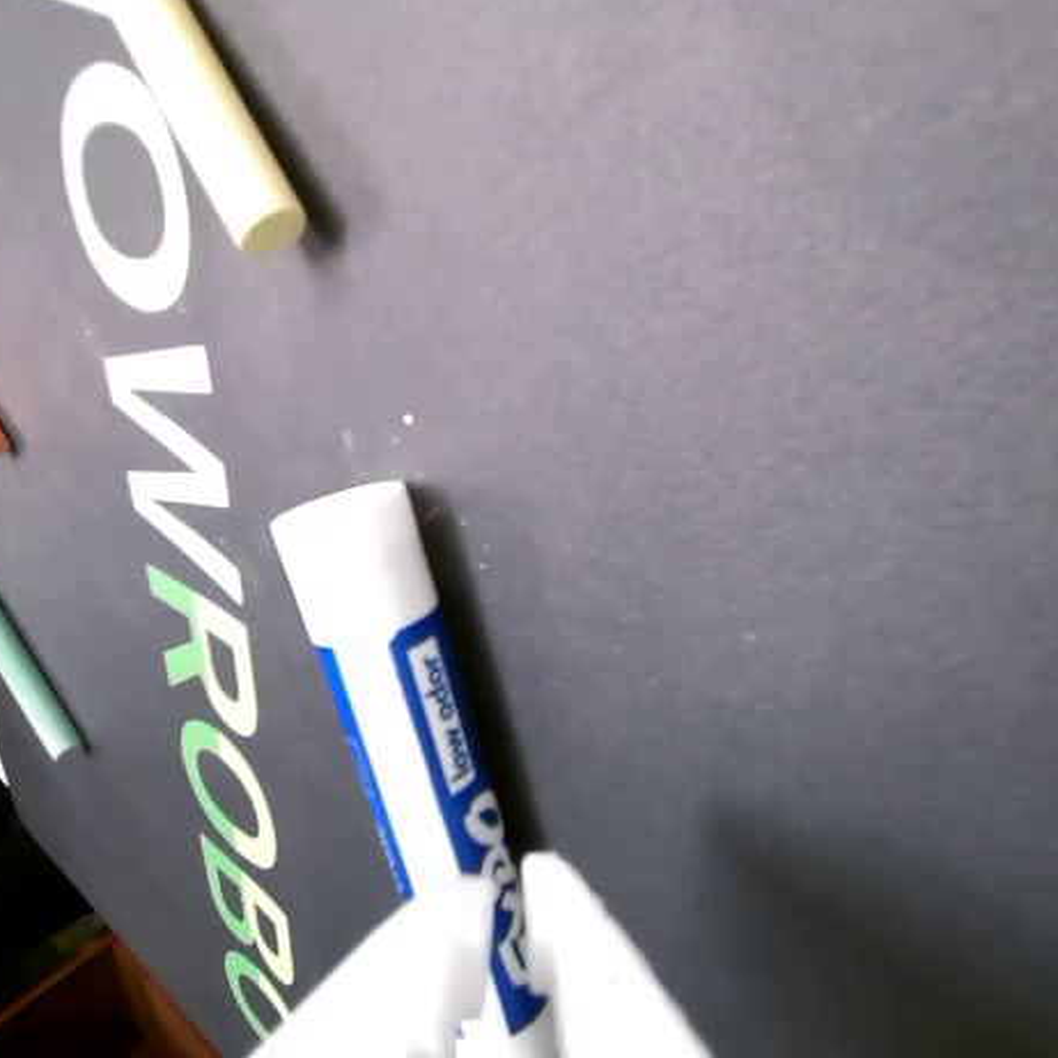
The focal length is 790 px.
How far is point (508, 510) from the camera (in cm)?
9.8
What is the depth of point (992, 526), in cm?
6.4
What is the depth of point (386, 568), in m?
0.100
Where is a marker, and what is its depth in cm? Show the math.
Location: (349, 547)
Opposite edges: (368, 796), (485, 762)
Size in the image = √((485 − 368)² + (796 − 762)²) = 122 px
True size ≈ 1.6 cm
Distance = focal length × true size ÷ size in the image = 790 × 1.6 ÷ 122 = 10.4 cm
